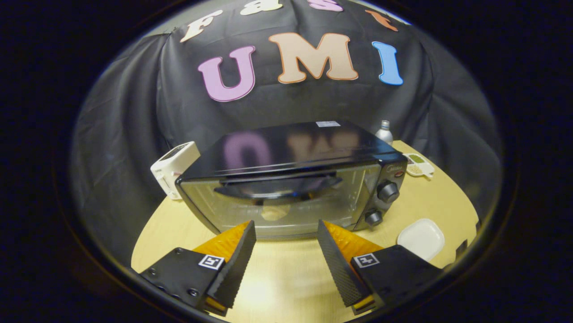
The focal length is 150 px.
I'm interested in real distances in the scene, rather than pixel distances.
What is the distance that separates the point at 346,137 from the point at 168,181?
1.678 feet

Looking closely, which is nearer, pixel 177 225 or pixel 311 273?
pixel 311 273

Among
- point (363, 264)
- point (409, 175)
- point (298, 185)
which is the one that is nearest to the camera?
point (363, 264)

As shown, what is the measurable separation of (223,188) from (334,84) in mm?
637

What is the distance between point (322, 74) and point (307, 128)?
42.9 centimetres

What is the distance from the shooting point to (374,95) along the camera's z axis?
53.7 centimetres

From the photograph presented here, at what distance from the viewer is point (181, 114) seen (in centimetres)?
57.6

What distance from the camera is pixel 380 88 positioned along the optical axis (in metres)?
0.508

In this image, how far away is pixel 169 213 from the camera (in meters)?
0.356

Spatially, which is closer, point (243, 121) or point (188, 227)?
point (188, 227)

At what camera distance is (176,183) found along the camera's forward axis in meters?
0.163

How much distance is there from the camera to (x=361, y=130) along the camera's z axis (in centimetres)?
26.1

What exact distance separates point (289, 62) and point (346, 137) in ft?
1.689

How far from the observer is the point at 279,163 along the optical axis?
177mm

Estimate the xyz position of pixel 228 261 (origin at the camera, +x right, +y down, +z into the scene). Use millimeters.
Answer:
(-39, 68, 68)

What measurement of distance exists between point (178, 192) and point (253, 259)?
0.672ft

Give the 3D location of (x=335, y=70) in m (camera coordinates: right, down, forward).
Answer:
(0.199, -0.482, 0.481)

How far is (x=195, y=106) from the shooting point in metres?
0.566

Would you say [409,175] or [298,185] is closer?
[298,185]

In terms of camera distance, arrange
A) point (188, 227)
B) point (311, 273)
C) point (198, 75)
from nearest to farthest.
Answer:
point (311, 273)
point (188, 227)
point (198, 75)

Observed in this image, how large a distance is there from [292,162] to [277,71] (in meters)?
0.562

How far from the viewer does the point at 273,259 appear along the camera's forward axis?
23.4 cm

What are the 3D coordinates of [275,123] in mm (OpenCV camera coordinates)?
(-66, -232, 650)
